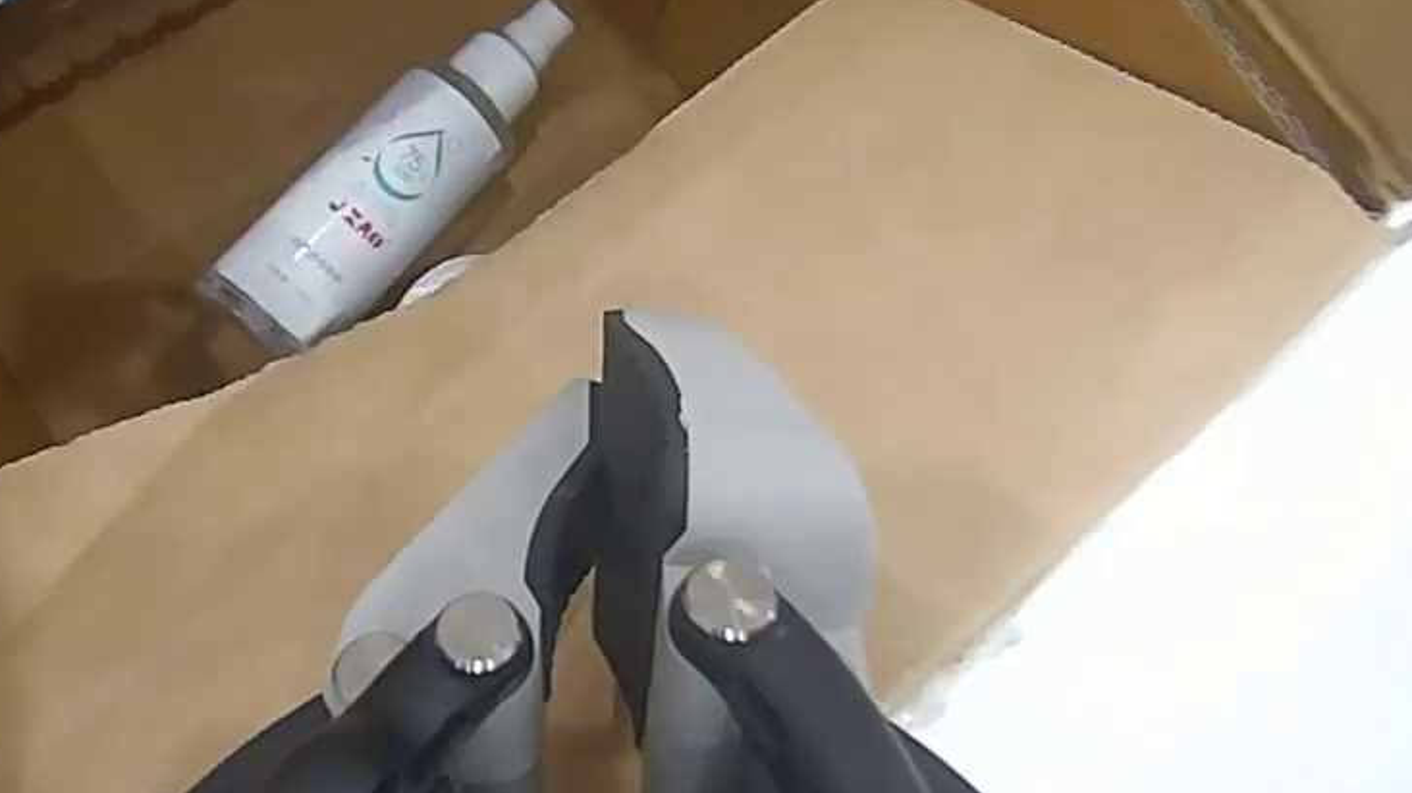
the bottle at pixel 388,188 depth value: 25.4 cm
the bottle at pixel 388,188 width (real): 3.7 cm
